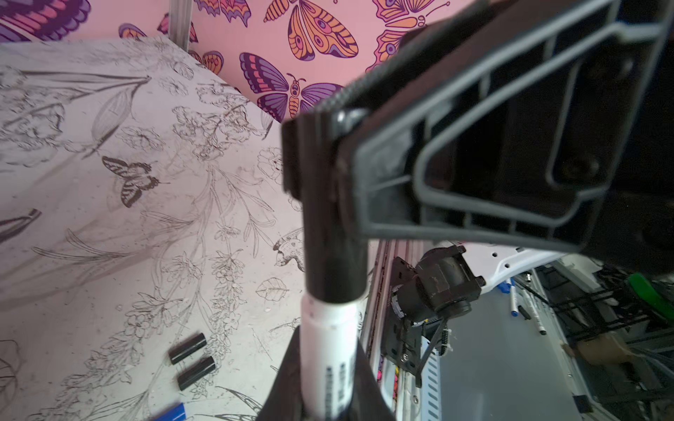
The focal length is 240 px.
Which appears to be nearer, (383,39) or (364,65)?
(383,39)

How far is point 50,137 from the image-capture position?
320mm

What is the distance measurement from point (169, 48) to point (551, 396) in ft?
3.71

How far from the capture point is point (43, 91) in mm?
354

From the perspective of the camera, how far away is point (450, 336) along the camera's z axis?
0.46 m

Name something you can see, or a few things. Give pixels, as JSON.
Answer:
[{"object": "black cap", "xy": [332, 255]}, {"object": "held pen", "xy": [328, 350]}]

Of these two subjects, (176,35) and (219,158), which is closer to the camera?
(219,158)

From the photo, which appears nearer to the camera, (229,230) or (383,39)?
(229,230)

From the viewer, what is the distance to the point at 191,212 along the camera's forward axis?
1.165 ft

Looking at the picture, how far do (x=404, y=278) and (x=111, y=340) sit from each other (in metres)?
0.46

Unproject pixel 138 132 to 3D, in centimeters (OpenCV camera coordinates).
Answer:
(-30.6, -11.3, 39.3)

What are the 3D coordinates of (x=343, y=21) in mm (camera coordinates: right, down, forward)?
(41, -363, 500)

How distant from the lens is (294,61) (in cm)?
57.5

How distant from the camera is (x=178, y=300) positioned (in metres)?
0.28

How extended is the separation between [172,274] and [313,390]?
302 mm

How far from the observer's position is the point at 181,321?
27.2cm

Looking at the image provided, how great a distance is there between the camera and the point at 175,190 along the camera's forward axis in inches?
14.31

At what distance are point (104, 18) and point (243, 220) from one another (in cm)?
49.2
